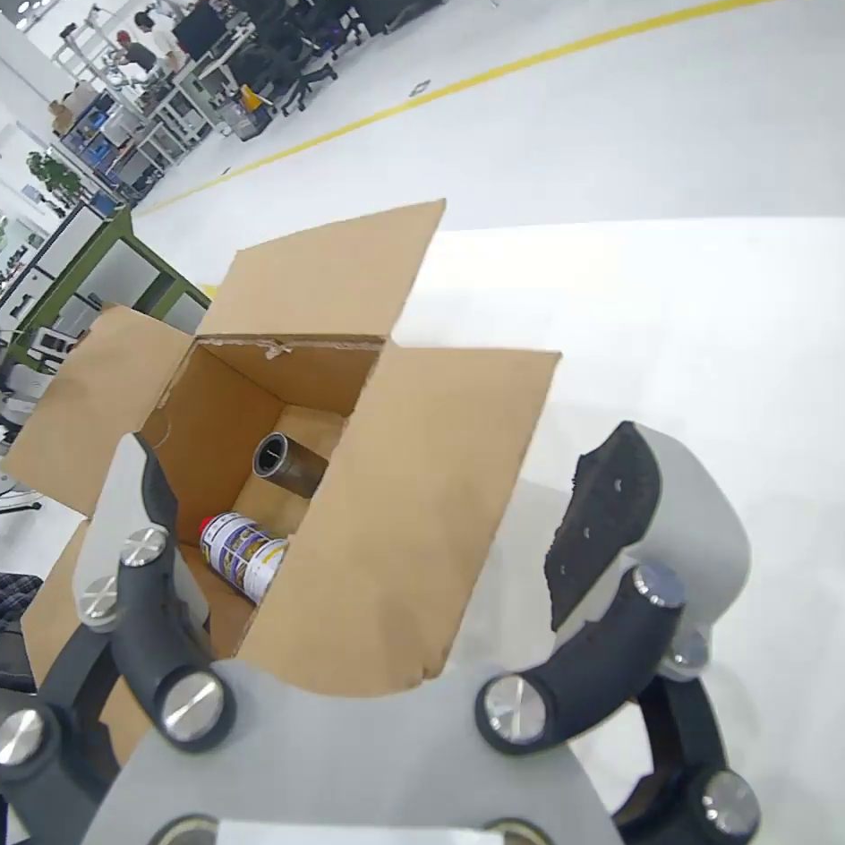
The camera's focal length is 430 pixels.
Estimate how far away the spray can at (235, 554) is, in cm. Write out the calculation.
Physical span ≈ 6.1 cm
Endpoints: (223, 577), (255, 522)
Span in the image = √((255 − 223)² + (577 − 522)²) = 64 px
Depth = focal length × physical span / span in the image = 430 × 6.1 / 64 = 41.0 cm
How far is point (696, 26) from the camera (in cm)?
143.0
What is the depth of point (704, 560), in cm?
7.0
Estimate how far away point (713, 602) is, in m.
0.070
